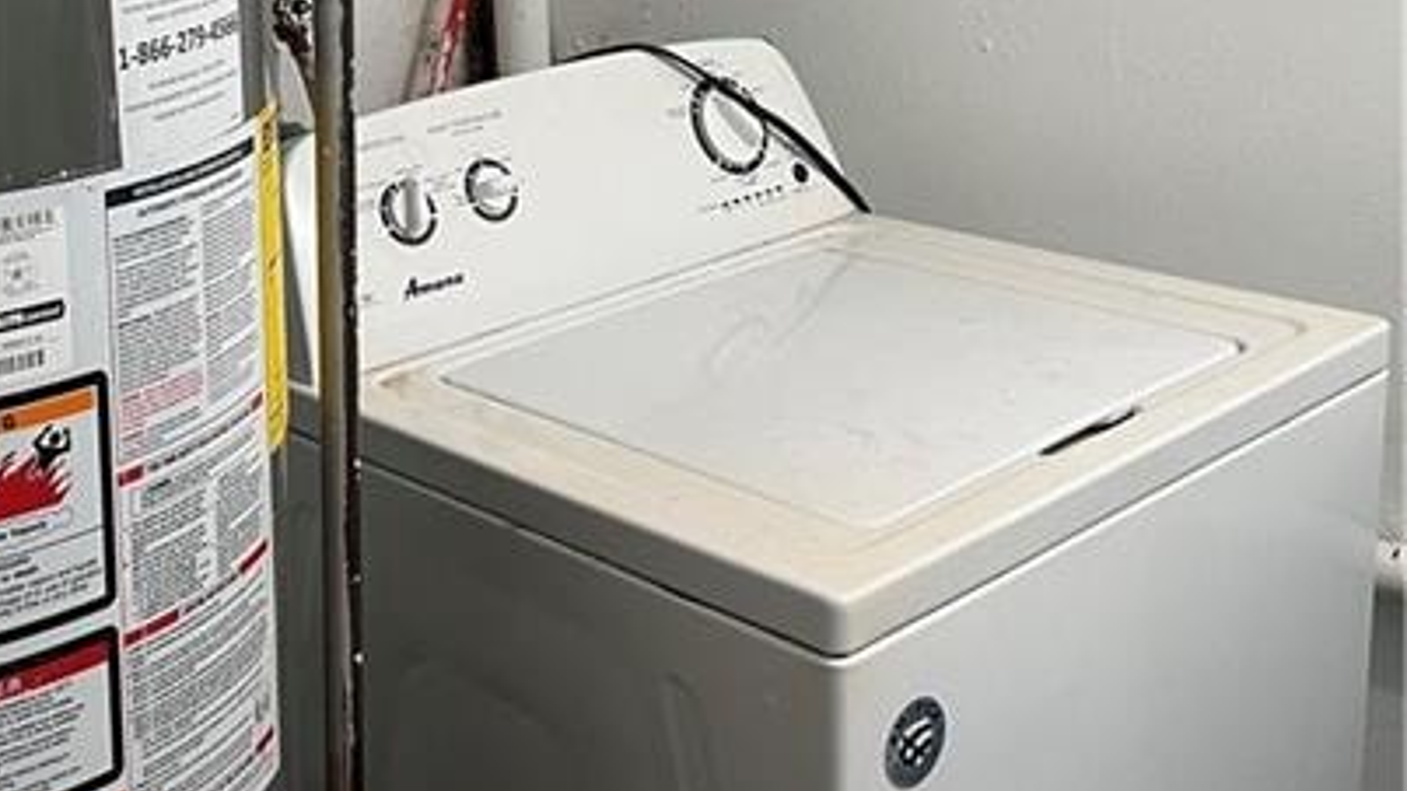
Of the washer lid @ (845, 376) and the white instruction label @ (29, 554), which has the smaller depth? The white instruction label.
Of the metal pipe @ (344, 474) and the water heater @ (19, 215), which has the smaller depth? The water heater.
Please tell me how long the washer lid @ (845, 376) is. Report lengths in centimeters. 54.9 centimeters.
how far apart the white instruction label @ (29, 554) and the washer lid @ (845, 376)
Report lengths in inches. 29.4 inches.
